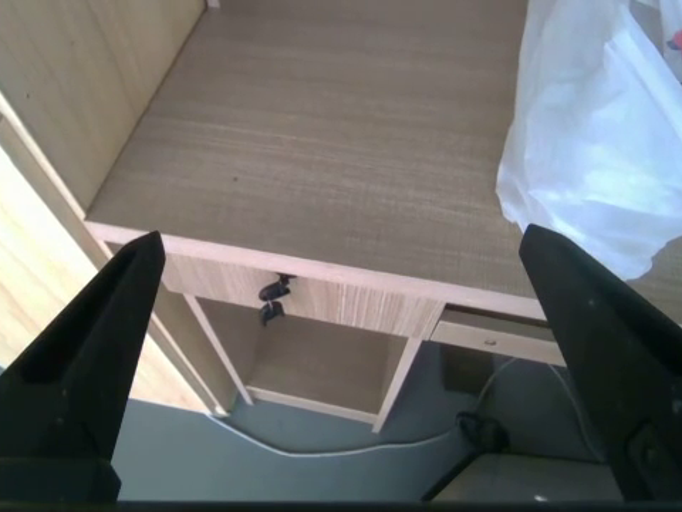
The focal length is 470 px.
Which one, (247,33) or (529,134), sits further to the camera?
(247,33)

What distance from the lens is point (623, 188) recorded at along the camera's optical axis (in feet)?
0.968

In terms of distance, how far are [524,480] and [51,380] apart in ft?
3.305

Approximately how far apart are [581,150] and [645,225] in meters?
0.075

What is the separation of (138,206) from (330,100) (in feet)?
0.723

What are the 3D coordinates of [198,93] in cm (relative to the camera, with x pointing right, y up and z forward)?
(-15.1, 17.1, 47.1)

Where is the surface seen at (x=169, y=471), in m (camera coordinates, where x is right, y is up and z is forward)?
(-0.367, -0.462, 0.936)

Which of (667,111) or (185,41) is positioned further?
(185,41)

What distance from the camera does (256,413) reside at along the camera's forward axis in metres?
1.005

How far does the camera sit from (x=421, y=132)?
1.489 feet

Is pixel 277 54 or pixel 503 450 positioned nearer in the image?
pixel 277 54

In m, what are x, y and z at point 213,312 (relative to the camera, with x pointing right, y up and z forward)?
(-0.183, -0.081, 0.639)

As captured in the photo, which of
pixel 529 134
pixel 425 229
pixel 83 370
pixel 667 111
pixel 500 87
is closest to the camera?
pixel 83 370

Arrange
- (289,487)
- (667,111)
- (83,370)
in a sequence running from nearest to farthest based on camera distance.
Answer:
(83,370) < (667,111) < (289,487)

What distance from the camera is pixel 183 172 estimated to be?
0.415 meters

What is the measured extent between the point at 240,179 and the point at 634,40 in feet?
0.981

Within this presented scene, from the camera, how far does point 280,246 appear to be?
0.377 m

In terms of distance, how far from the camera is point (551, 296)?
0.389 feet

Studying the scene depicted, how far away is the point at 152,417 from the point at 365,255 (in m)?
0.841

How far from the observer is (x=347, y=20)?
0.551 meters

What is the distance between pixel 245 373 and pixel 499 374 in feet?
1.901

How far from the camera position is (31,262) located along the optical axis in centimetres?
44.0

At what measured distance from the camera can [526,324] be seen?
0.459 meters
